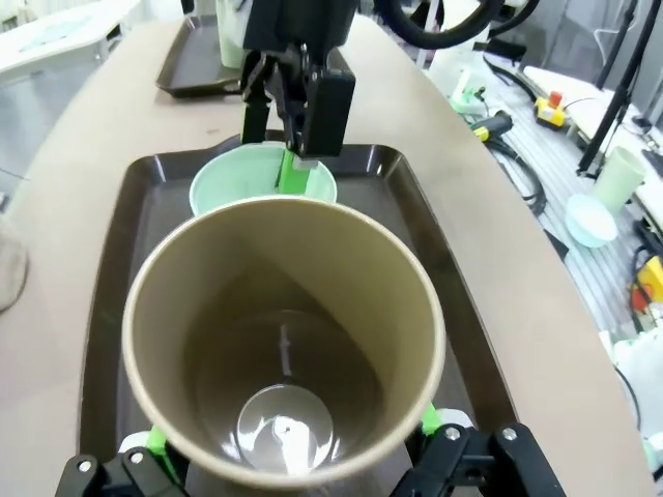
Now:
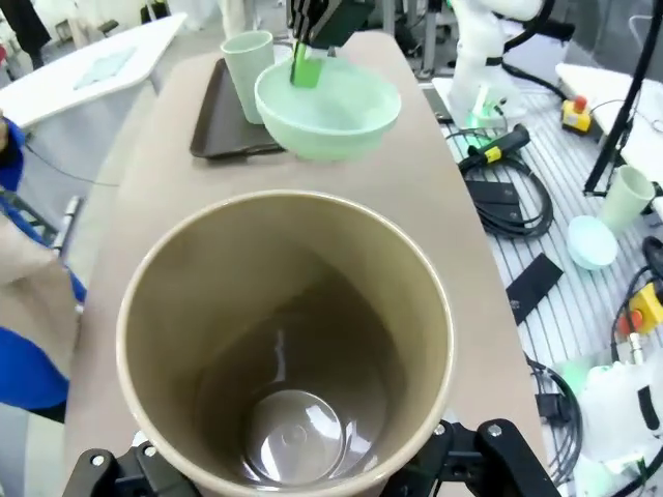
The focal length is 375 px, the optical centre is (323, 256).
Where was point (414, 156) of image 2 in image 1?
[421, 111]
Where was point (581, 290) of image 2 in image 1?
[586, 267]
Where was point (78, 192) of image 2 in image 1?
[5, 188]
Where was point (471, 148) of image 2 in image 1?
hidden
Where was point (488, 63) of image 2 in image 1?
[475, 48]
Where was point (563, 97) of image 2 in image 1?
[533, 97]
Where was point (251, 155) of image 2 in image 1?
[229, 95]
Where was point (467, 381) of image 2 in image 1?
[541, 341]
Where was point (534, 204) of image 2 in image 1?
[524, 185]
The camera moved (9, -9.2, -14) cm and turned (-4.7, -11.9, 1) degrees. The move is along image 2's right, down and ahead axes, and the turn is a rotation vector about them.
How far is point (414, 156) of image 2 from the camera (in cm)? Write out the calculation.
In image 1: (421, 111)
Lens distortion: too large to triangulate
Depth by eye ~ 59.1 cm
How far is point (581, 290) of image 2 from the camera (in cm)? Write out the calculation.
In image 1: (586, 267)
Lens distortion: too large to triangulate
Depth by eye ~ 57.9 cm
